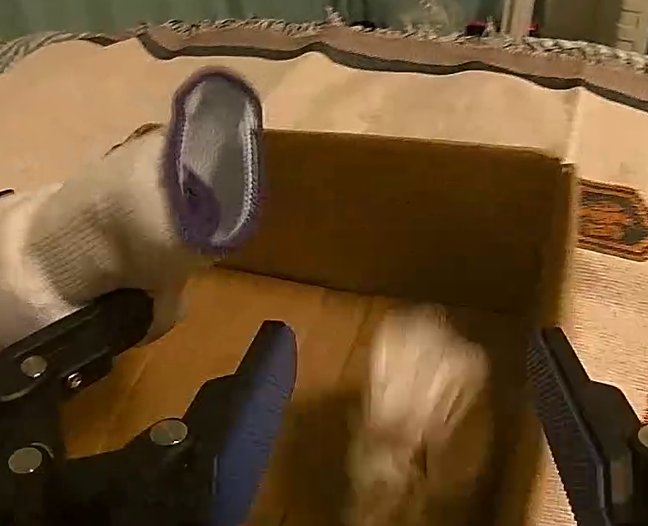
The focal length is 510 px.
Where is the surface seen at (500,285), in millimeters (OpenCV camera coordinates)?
(87, 12, 245)

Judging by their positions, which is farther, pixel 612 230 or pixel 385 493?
pixel 612 230

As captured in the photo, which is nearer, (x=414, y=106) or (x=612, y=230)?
(x=612, y=230)

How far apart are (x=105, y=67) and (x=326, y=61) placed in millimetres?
244

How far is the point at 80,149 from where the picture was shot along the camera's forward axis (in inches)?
16.51

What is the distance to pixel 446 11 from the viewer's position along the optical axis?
4.595ft

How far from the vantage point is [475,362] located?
24.0 cm

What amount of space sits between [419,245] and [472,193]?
0.044m

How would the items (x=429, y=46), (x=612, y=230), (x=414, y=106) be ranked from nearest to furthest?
(x=612, y=230) → (x=414, y=106) → (x=429, y=46)

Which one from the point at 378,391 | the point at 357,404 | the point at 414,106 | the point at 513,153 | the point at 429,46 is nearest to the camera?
the point at 513,153

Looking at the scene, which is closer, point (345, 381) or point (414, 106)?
point (345, 381)

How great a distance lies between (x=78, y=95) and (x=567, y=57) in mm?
473

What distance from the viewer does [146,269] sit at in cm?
12.3

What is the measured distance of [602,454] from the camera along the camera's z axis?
73 mm

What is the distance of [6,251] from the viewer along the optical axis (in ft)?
0.407

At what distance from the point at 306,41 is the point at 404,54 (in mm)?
103

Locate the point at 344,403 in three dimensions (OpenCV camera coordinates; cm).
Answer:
(0.9, 7.0, 25.2)

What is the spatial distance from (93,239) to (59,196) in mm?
17

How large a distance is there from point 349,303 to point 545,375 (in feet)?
0.631

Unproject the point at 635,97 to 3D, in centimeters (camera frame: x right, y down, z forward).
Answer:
(25.8, -13.5, 35.7)

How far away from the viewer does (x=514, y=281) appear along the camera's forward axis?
0.240 metres

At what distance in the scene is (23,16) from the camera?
834 mm

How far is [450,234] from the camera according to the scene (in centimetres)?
23.3
